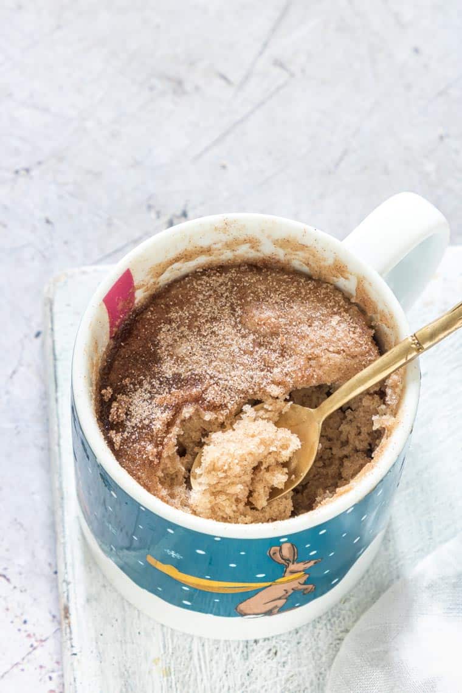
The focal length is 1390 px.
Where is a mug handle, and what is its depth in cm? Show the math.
Position in the image: (402, 244)
Edges: (400, 193), (404, 309)
Apparent span = √((404 - 400)² + (309 - 193)²) = 116 px
True span ≈ 3.0 cm
Distance from the camera = focal length × true span / apparent span = 1390 × 3.0 / 116 = 35.9 cm
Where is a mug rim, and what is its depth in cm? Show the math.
Position in the image: (218, 525)
Edges: (71, 379), (415, 417)
Apparent span = √((415 - 71)² + (417 - 379)²) = 346 px
True span ≈ 8.1 cm
Distance from the camera = focal length × true span / apparent span = 1390 × 8.1 / 346 = 32.5 cm
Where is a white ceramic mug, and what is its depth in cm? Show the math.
Position in the image: (231, 553)
Edges: (179, 629), (404, 193)
Apparent span = √((404 - 179)² + (629 - 193)²) = 491 px
True span ≈ 12.4 cm
Distance from the camera = focal length × true span / apparent span = 1390 × 12.4 / 491 = 35.1 cm
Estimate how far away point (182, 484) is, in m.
0.34
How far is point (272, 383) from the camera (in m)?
0.35
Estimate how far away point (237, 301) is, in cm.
36.2
